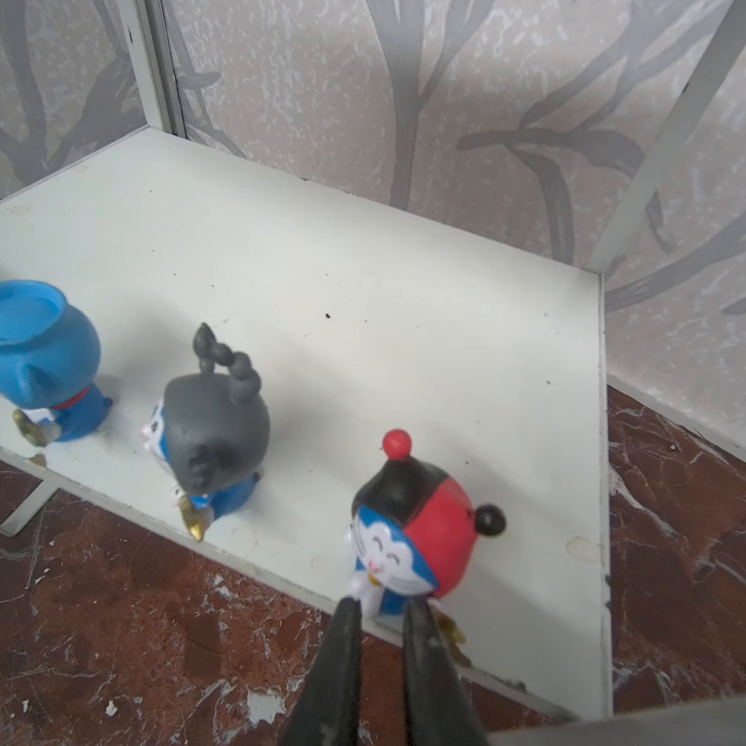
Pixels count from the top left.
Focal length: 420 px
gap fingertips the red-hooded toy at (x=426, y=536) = 2.3 centimeters
